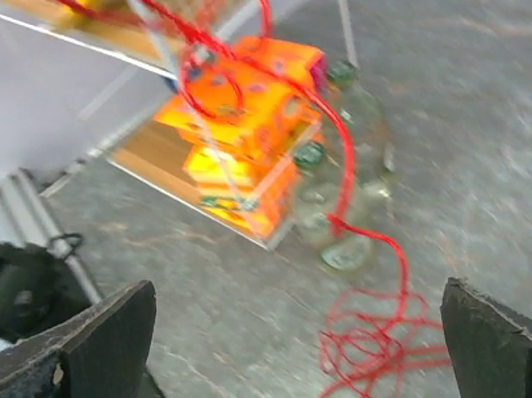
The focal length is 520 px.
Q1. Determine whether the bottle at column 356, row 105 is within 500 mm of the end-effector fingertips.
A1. yes

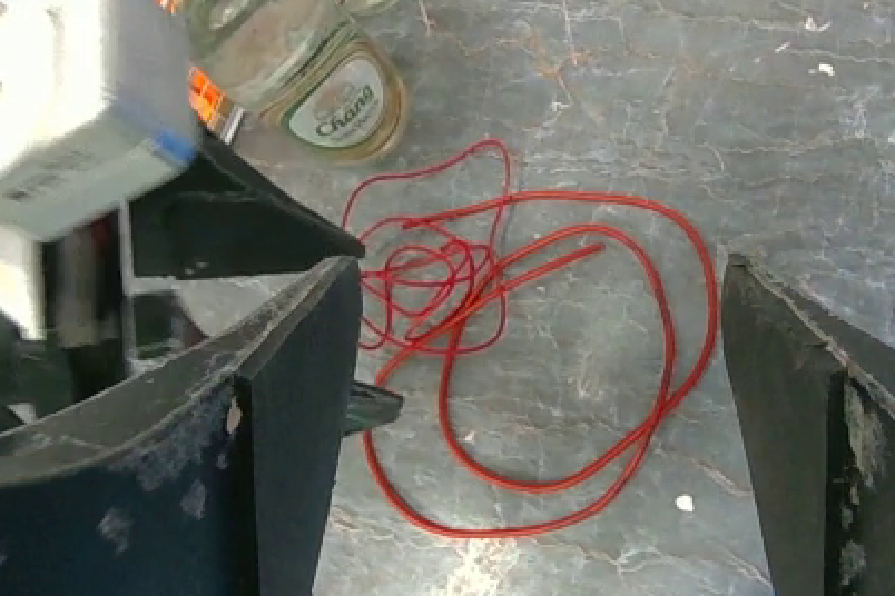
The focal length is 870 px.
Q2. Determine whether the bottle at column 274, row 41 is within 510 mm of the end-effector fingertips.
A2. yes

